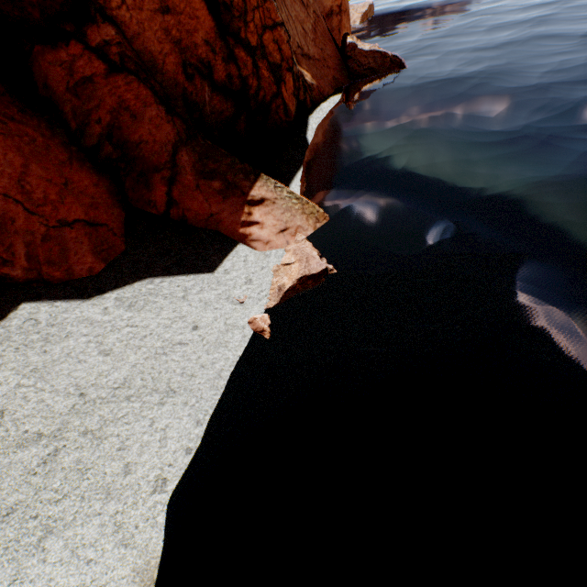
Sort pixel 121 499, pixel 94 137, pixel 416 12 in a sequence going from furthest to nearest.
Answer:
pixel 416 12, pixel 94 137, pixel 121 499

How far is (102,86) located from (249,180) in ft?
19.8

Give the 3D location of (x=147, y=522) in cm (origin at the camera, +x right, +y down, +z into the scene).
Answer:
(-296, 462, 593)

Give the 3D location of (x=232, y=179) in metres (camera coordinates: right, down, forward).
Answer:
(-2.47, -4.63, 11.89)

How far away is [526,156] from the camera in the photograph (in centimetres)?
1303

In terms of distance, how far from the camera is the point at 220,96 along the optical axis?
50.2 ft

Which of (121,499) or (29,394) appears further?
(29,394)

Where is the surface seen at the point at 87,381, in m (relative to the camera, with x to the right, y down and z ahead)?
(-5.14, 2.19, 7.32)

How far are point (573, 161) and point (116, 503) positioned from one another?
62.8 feet

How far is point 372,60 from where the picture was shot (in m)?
24.5

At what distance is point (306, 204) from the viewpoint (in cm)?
1217

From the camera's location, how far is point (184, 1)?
1266 centimetres

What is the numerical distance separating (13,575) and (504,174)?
18481mm

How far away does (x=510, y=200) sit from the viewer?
11.1 m

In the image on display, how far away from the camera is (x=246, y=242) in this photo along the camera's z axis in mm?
10992

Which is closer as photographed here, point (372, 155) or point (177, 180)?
point (177, 180)

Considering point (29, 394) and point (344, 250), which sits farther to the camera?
point (344, 250)

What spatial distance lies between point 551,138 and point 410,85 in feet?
40.0

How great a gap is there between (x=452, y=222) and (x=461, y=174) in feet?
12.0

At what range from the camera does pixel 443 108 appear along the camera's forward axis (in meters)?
18.1

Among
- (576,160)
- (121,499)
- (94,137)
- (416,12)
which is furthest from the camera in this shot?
(416,12)

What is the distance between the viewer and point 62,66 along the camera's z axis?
34.0 feet

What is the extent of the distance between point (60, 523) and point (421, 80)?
1189 inches
